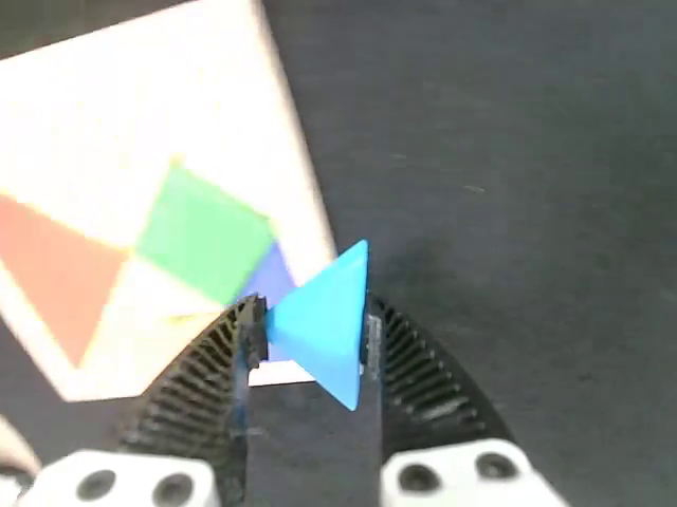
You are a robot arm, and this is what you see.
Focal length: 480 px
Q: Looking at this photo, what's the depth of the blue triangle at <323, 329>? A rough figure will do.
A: Somewhere near 12 cm.
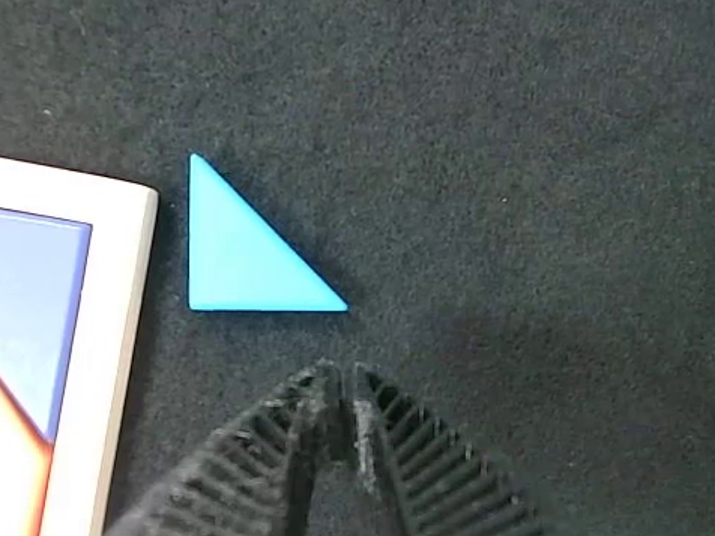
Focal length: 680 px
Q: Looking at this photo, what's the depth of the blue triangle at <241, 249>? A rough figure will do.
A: Somewhere near 16 cm.
